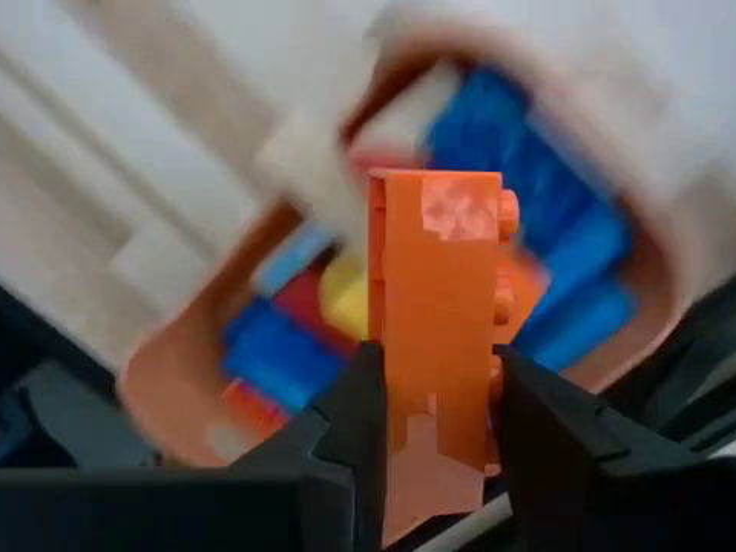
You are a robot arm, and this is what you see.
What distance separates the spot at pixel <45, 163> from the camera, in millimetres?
Approximately 258 millimetres
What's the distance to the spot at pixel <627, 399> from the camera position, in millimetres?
Approximately 244 millimetres
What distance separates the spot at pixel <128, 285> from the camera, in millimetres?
Approximately 282 millimetres
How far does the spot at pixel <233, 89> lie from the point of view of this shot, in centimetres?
Approximately 23.6 centimetres
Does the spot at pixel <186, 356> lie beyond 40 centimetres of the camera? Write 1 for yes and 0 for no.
0
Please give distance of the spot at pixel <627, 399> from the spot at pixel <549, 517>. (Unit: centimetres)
Approximately 20.7 centimetres
